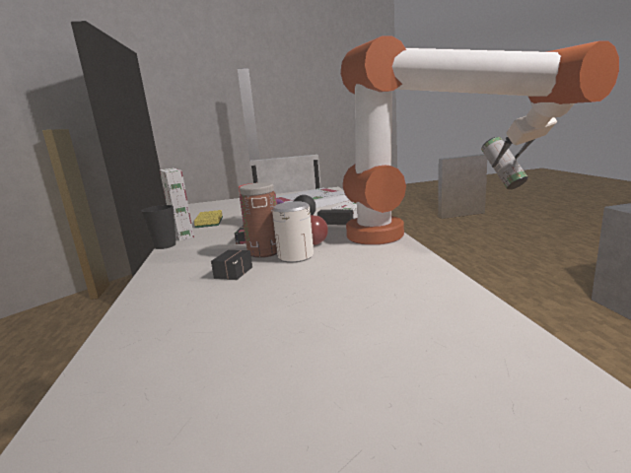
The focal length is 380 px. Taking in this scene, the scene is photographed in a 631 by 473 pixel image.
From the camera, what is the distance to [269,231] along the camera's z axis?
0.792m

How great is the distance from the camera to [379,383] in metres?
0.403

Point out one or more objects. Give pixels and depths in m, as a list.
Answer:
- block (336,216): 0.998 m
- jar (258,219): 0.779 m
- can (505,164): 0.946 m
- box (232,264): 0.696 m

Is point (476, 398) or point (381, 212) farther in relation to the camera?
point (381, 212)

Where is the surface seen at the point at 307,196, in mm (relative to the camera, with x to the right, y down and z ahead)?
(-23, -111, 1063)

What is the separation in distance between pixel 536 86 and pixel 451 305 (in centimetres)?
45.5

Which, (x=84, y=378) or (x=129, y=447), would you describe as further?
(x=84, y=378)

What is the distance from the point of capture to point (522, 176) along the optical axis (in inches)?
36.45

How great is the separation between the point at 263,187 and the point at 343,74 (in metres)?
0.294

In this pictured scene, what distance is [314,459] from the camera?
321 mm

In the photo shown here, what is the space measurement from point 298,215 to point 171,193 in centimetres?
39.4

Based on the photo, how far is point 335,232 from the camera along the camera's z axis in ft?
3.098

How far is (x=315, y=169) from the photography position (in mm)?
2358

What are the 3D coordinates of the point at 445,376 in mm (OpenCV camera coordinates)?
(137, 148, 405)

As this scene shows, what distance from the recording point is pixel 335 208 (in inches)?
41.96

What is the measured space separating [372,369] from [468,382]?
10.0cm

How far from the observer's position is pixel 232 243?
923mm

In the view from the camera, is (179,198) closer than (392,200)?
No
